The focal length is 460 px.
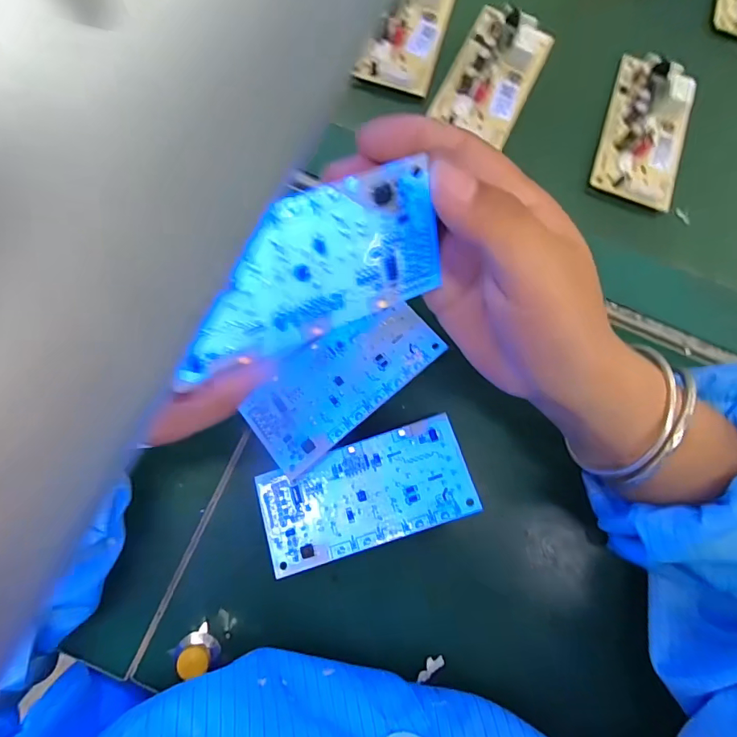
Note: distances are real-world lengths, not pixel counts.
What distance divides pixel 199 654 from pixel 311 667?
6.9cm

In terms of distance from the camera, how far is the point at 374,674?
0.750 ft

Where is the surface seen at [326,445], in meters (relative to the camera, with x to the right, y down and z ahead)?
(-0.023, 0.042, 0.258)

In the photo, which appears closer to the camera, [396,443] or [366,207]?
[366,207]

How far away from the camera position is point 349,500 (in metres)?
0.256

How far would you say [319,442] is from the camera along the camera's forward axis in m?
0.259

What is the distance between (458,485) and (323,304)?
0.132 metres

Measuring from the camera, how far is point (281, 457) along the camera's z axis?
0.260 meters

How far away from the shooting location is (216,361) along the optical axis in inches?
6.97

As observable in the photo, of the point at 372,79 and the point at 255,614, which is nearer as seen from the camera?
the point at 255,614

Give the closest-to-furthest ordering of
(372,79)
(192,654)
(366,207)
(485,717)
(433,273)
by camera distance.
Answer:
(366,207), (433,273), (485,717), (192,654), (372,79)

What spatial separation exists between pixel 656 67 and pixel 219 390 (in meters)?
0.369

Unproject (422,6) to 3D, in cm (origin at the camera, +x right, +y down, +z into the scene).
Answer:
(4.0, -26.5, 33.1)

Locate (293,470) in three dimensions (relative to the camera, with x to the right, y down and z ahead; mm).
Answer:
(-42, 56, 258)

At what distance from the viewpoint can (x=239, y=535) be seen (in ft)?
0.890

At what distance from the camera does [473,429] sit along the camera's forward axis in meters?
0.302

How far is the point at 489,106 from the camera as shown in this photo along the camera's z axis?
318 millimetres

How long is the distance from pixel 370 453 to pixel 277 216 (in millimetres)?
150

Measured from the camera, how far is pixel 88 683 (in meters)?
0.249

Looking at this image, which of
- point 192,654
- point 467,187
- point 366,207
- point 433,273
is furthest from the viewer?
point 192,654

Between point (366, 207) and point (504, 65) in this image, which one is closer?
point (366, 207)

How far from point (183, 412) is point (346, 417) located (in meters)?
0.100

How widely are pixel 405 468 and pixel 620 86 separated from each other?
316mm
